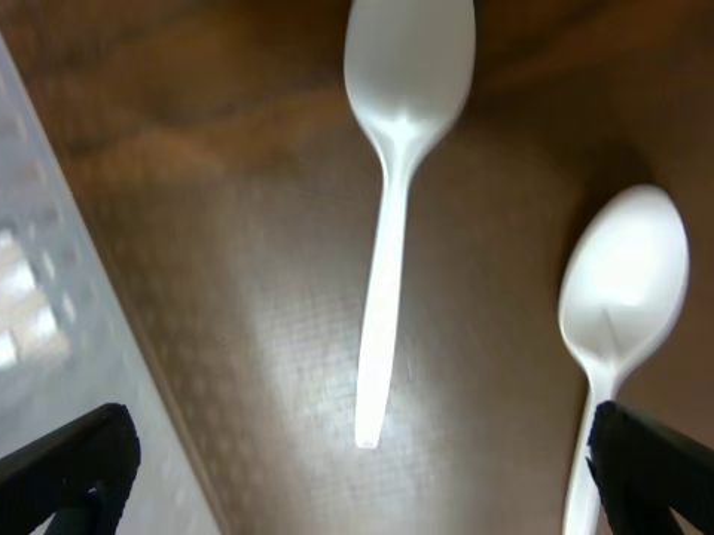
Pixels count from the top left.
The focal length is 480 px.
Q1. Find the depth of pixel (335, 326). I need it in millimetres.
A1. approximately 168 millimeters

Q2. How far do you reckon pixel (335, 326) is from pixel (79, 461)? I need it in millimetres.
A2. approximately 99 millimeters

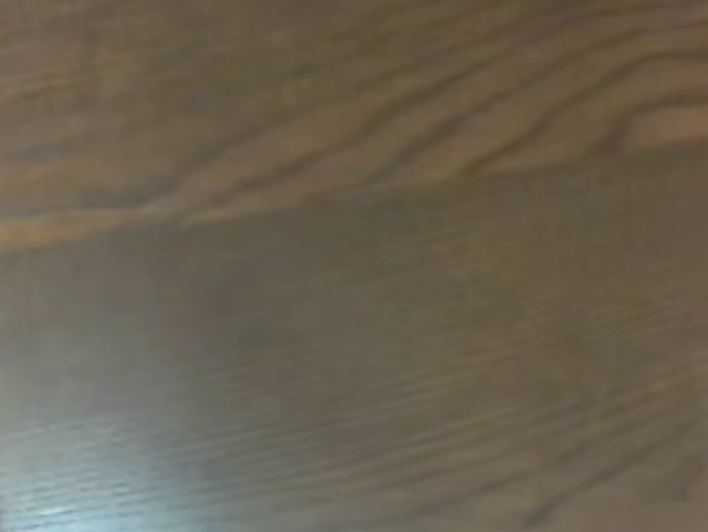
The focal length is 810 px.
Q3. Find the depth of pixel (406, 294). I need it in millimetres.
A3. approximately 415 millimeters

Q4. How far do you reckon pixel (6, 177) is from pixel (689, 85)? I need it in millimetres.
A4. approximately 344 millimeters

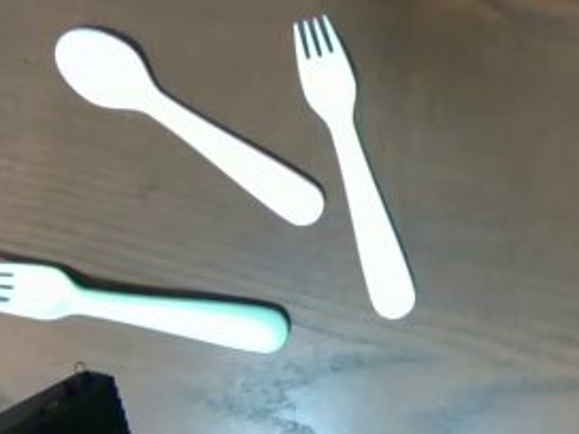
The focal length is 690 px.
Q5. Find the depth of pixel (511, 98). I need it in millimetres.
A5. approximately 347 millimeters

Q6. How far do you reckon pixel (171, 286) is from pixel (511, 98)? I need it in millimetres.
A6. approximately 200 millimeters

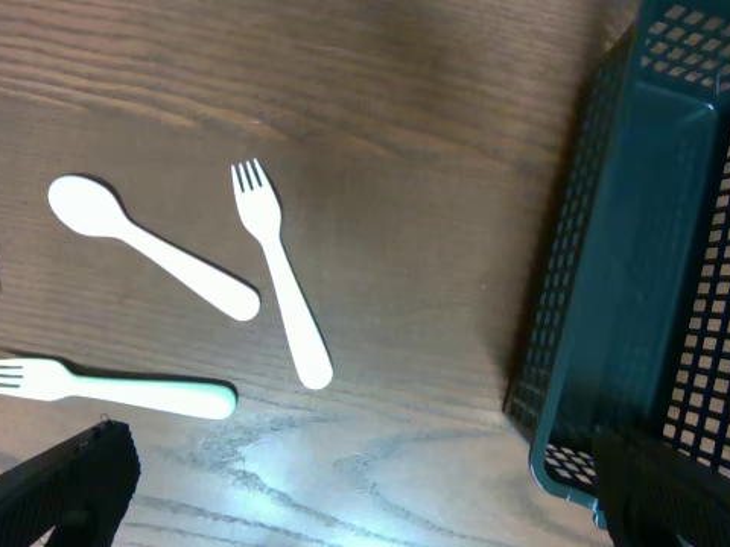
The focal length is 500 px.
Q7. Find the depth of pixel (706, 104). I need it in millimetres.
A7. approximately 360 millimeters

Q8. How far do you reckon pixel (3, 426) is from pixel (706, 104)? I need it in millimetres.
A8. approximately 535 millimeters

